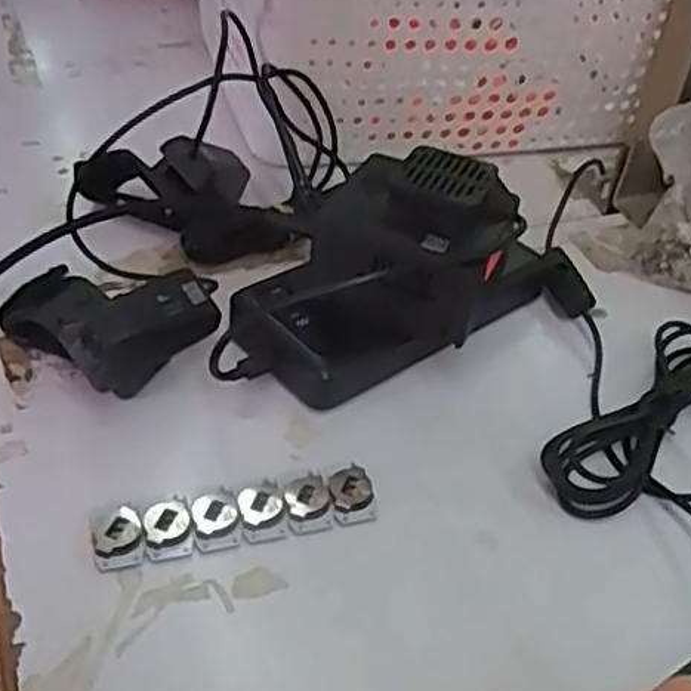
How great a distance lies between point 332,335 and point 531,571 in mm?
128

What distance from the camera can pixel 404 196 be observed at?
1.256 feet

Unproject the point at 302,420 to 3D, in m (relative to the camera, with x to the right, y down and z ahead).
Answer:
(-0.019, 0.033, 0.382)

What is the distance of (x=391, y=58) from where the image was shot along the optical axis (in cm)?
51.5

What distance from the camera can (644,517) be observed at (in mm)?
353

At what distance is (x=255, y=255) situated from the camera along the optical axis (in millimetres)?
487

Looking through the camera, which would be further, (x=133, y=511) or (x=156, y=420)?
(x=156, y=420)

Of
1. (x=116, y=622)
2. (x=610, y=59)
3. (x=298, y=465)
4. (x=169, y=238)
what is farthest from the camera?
(x=610, y=59)

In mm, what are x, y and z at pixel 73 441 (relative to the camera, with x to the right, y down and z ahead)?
(-113, 40, 366)

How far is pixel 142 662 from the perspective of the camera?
0.292 m

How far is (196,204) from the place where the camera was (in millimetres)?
437

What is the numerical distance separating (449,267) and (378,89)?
8.04 inches

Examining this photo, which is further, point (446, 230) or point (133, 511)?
point (446, 230)

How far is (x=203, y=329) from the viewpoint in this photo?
1.298 ft

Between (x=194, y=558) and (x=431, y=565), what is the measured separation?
0.289 feet

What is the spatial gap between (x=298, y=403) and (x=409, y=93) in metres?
0.240

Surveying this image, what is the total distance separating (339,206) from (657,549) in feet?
0.649

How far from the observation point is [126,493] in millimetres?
346

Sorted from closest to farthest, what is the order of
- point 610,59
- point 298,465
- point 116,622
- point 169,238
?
point 116,622
point 298,465
point 169,238
point 610,59

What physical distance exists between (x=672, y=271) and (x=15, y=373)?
33.7 centimetres

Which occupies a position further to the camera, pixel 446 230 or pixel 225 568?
pixel 446 230

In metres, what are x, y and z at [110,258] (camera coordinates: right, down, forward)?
(-0.127, -0.047, 0.475)

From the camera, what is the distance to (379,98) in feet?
1.754
